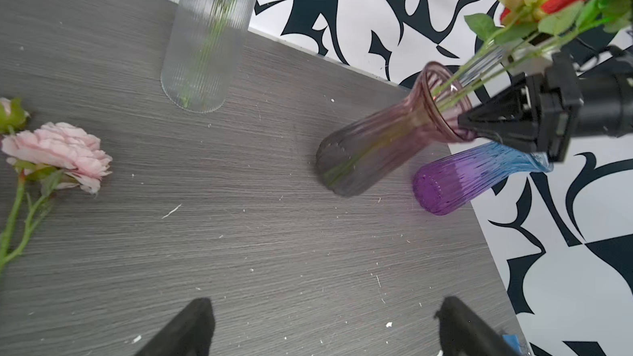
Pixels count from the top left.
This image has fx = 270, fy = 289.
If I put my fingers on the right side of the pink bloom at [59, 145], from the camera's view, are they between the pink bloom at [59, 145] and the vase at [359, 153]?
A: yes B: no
A: yes
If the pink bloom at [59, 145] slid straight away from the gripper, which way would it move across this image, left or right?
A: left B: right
A: left
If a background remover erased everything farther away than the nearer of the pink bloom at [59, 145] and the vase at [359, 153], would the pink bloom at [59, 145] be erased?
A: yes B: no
B: no
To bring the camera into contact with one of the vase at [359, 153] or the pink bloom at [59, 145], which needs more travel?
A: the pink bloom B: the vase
B: the vase
